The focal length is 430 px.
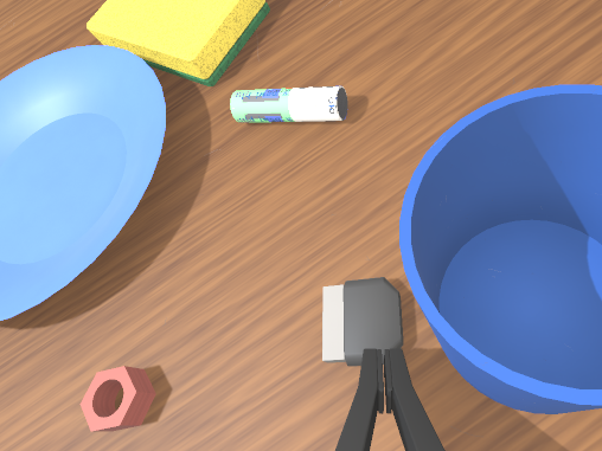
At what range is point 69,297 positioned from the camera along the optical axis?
0.861ft

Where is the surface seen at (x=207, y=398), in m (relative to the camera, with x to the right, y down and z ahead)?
(-0.041, 0.080, 0.205)

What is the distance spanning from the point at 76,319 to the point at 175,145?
0.114 m

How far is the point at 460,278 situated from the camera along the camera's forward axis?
0.179 metres

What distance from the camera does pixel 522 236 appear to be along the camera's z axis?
0.176 metres

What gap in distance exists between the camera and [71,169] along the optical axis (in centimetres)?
30.2

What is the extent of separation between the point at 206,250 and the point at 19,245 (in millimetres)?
129

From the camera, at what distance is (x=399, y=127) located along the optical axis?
0.745ft

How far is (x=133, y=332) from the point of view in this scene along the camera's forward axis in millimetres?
236

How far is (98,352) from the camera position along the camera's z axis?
239 millimetres

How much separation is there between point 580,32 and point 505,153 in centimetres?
13.4

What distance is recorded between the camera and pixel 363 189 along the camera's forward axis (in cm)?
22.0

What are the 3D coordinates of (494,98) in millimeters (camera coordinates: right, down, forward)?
(100, -65, 213)
